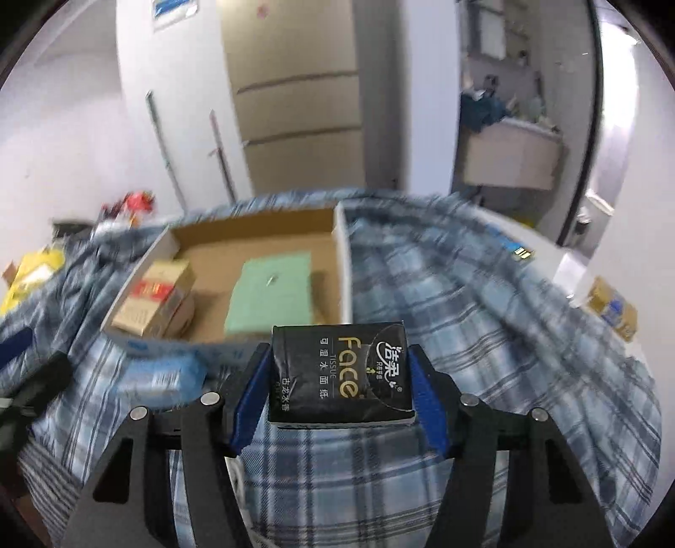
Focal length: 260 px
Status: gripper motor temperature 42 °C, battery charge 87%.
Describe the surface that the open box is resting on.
It rests on a surface covered with a rumpled blue and white plaid cloth.
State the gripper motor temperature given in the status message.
The gripper motor temperature is 42 °C.
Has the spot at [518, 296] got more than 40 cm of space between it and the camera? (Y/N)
N.
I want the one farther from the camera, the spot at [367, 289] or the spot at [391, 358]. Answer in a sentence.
Between the spot at [367, 289] and the spot at [391, 358], the object deeper in the scene is the spot at [367, 289].
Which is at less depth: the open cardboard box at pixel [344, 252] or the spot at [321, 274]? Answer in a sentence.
The open cardboard box at pixel [344, 252] and the spot at [321, 274] differ in depth, and the closer of them is the open cardboard box at pixel [344, 252].
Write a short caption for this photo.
A robotic gripper holds a black packet of Face tissues above a plaid cloth.
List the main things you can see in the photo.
There is a black tissue packet held by a gripper, an open box with items in it, a blue packet, a plaid cloth, and a white sink in the background.
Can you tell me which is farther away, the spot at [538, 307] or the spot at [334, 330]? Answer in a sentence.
Seen from the camera, of the spot at [538, 307] and the spot at [334, 330] the further one is the spot at [538, 307].
